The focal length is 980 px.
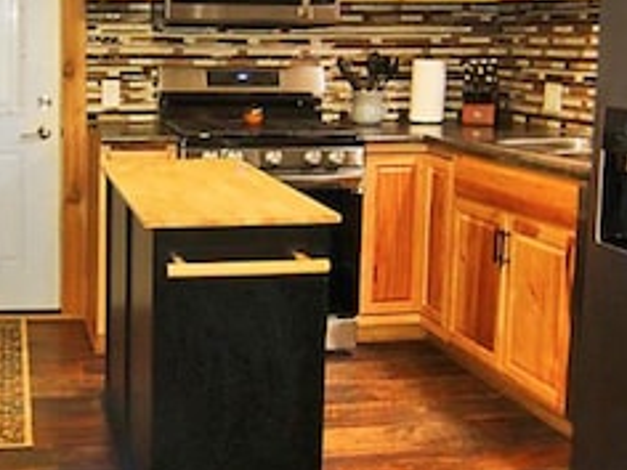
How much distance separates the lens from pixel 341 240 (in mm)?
4156

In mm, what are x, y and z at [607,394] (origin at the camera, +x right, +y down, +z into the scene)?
(697, 379, 2605)

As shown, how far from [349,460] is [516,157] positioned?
47.4 inches

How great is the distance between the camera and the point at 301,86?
463cm

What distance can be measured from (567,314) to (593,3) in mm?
1472

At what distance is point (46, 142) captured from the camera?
172 inches

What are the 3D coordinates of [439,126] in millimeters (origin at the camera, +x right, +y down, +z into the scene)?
(547, -494, 4515)

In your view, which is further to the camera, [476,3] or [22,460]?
[476,3]

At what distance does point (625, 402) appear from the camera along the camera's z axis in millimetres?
2538

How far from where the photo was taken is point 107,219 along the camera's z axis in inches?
141

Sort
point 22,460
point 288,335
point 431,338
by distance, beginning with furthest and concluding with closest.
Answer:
point 431,338 > point 22,460 > point 288,335

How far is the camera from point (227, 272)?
8.10ft

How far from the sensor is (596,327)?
2.62 meters

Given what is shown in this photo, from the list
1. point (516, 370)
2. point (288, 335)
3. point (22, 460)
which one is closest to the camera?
point (288, 335)

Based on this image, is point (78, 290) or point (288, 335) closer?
point (288, 335)

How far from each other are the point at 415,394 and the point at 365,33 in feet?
5.79

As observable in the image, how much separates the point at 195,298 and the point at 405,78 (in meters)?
2.63

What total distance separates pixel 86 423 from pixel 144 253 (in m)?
1.07

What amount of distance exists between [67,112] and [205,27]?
753 millimetres

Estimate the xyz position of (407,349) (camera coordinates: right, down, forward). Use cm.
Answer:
(38, 48, 440)

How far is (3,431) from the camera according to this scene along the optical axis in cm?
327

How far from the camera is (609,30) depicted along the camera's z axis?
97.9 inches

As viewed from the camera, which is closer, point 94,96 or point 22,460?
point 22,460
